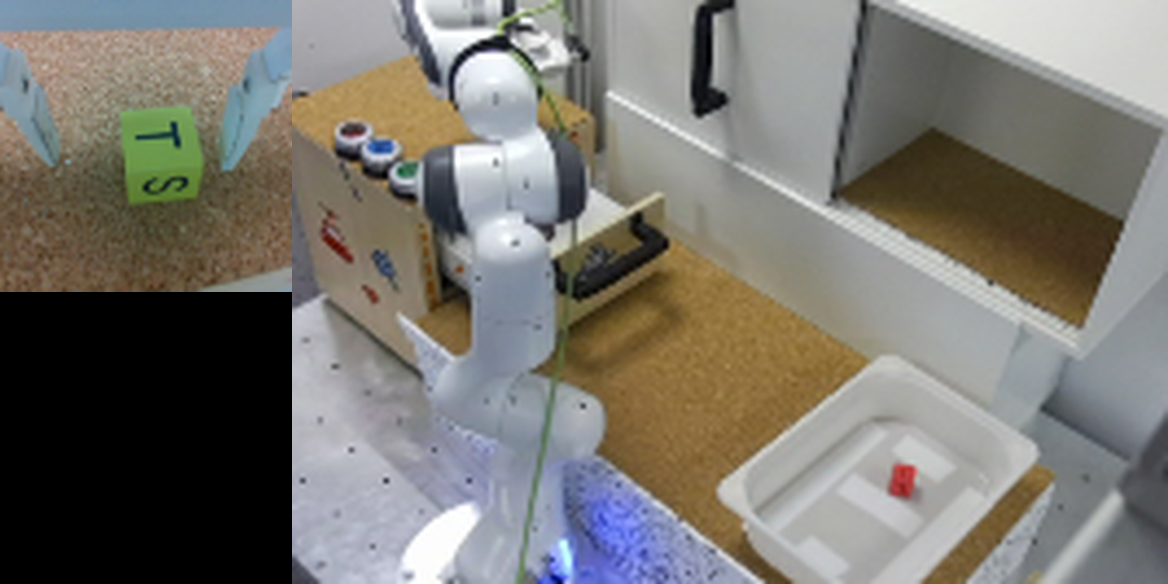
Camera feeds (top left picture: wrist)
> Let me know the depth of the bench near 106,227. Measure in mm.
About 178 millimeters from the camera.
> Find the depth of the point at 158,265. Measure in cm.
About 16.8 centimeters from the camera.
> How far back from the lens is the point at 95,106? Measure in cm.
22.0 centimeters or so.
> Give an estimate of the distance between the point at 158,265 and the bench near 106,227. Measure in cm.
About 3.1 centimeters, straight-line.
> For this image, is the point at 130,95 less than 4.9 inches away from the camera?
no
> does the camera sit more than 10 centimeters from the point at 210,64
yes
